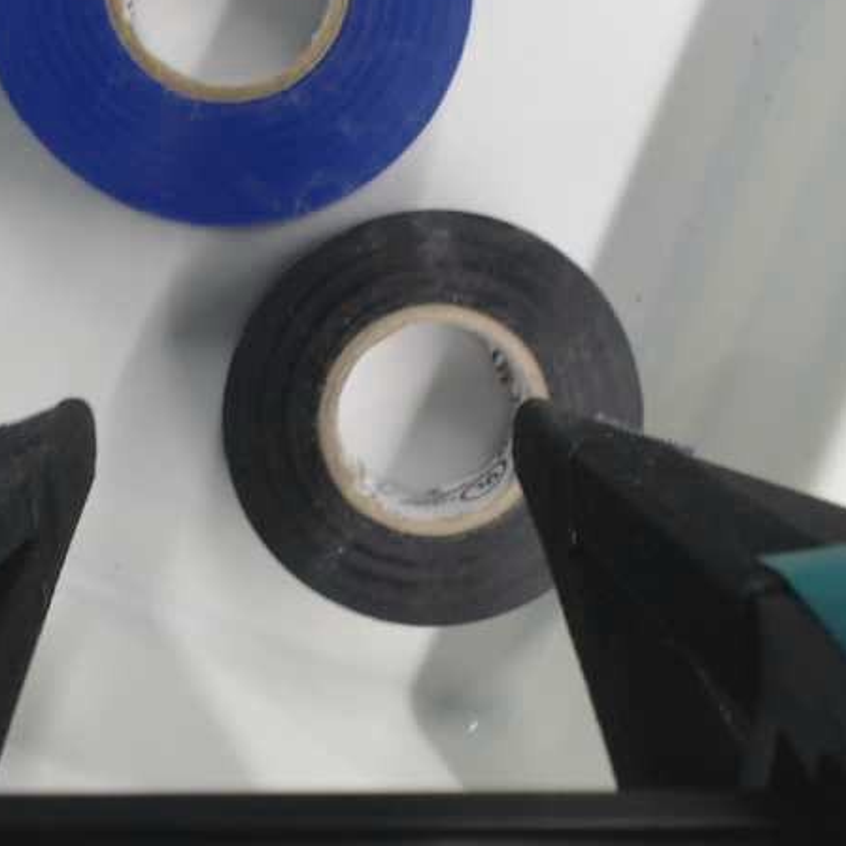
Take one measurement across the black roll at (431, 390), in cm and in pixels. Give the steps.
True size ≈ 6.5 cm
Edge pixels: (318, 591), (524, 228)
Size in pixels = √((524 − 318)² + (591 − 228)²) = 417 px
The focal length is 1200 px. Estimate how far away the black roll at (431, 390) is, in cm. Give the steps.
Distance = focal length × true size / size in pixels = 1200 × 6.5 / 417 = 18.7 cm
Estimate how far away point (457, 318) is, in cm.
18.6
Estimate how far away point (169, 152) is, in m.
0.182
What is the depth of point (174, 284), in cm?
20.3
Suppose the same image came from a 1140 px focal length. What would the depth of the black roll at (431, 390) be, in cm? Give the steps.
Distance = focal length × true size / size in pixels = 1140 × 6.5 / 417 = 17.8 cm
